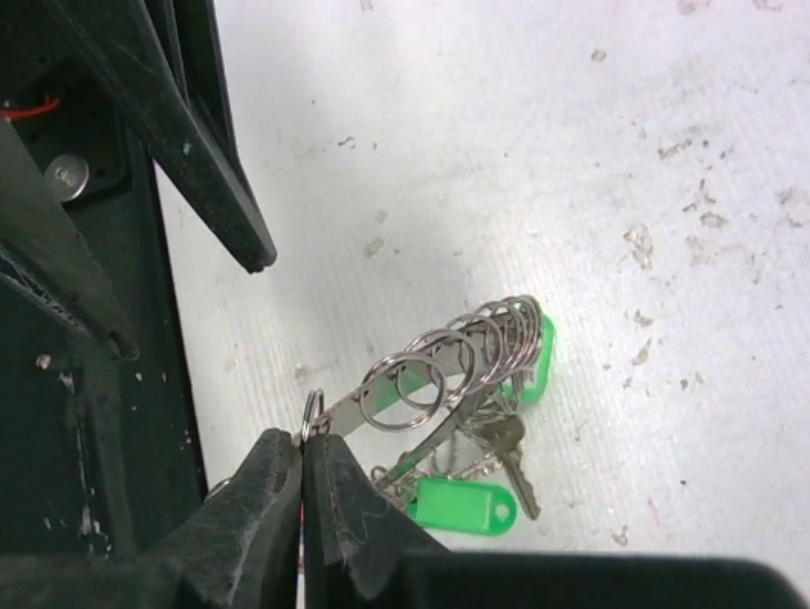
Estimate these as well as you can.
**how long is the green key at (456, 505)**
~0.044 metres

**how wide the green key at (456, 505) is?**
~0.023 metres

